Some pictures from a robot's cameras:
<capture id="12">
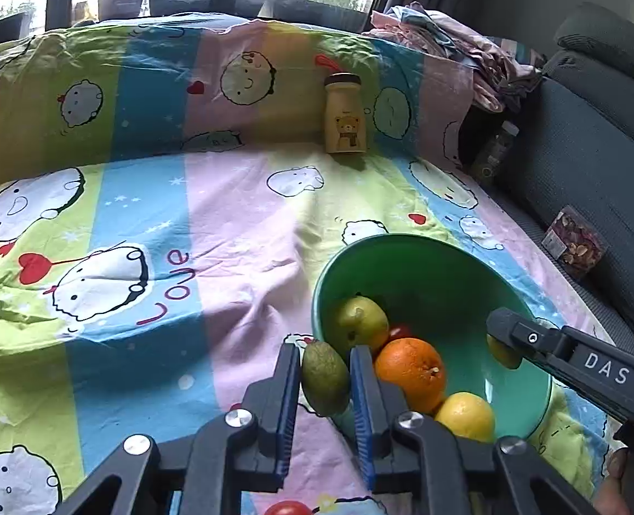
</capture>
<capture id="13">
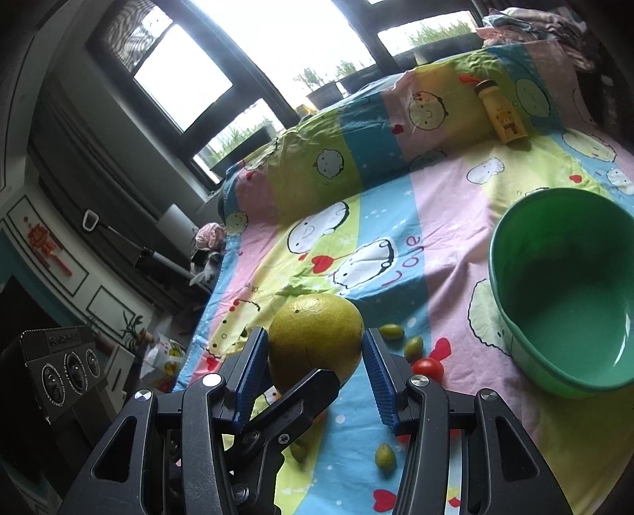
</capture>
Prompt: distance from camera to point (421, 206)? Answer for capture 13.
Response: ~35.7 cm

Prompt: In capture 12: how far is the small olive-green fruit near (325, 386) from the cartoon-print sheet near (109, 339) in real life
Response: ~18.4 cm

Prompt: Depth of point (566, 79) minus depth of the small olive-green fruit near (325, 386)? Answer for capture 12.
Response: ~51.2 cm

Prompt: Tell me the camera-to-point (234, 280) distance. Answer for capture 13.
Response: ~59.1 cm

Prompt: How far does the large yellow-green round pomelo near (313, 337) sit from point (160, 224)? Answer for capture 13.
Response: ~124.1 cm

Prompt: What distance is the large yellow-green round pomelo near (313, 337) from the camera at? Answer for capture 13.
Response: ~11.0 cm

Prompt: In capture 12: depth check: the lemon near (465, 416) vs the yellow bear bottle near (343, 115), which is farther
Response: The yellow bear bottle

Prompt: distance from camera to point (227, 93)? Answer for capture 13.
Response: ~93.3 cm

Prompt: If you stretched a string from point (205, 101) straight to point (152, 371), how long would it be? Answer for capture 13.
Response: ~139.4 cm

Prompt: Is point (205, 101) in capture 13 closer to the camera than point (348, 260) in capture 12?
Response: No

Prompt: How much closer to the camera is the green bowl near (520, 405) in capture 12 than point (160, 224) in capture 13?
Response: 82.7 cm

